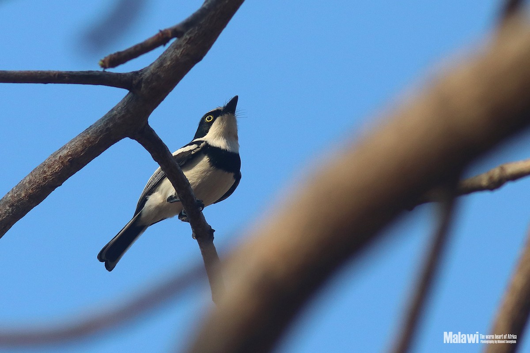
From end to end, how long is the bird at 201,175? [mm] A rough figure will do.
129
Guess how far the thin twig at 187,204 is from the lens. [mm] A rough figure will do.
414
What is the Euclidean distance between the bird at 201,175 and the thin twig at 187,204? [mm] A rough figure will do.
86
